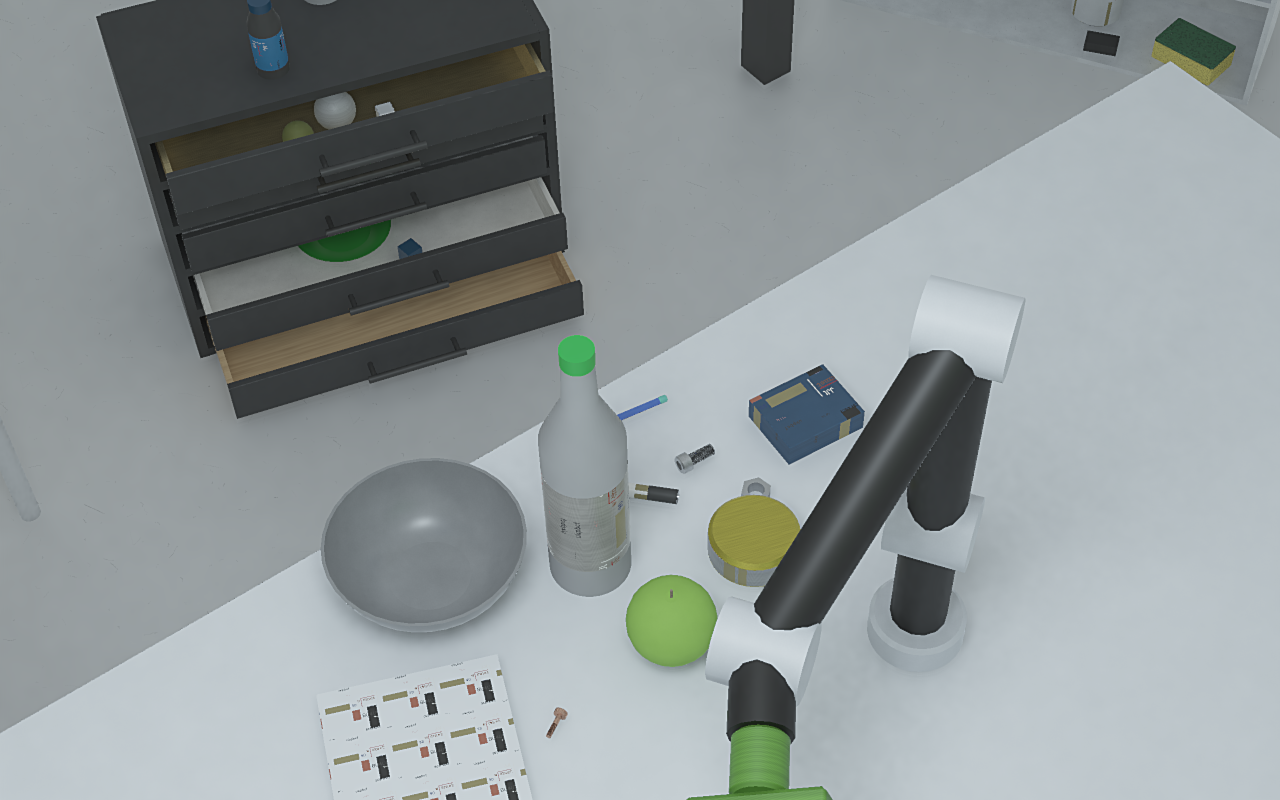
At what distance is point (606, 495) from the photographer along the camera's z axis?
65.77 inches

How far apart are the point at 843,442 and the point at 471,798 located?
20.32 inches

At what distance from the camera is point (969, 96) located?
3226 millimetres

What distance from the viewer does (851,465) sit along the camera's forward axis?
1441mm

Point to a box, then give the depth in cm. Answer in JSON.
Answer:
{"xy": [806, 414], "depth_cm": 187.8}

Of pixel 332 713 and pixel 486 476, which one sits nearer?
pixel 332 713

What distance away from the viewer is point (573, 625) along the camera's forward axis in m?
1.761

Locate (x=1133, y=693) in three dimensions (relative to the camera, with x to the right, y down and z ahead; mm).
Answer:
(432, 257, 1705)

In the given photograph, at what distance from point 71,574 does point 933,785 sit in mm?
1427

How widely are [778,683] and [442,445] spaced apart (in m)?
1.410

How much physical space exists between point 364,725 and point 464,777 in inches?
4.04

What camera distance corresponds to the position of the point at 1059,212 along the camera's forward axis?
2.083 meters

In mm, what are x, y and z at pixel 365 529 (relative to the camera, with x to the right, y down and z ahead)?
(-254, 120, 1803)

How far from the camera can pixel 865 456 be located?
143.5 centimetres

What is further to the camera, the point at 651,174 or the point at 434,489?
the point at 651,174

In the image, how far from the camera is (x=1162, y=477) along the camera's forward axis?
1.855 m

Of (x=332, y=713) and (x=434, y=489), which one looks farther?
(x=434, y=489)

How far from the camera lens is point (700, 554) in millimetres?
1808
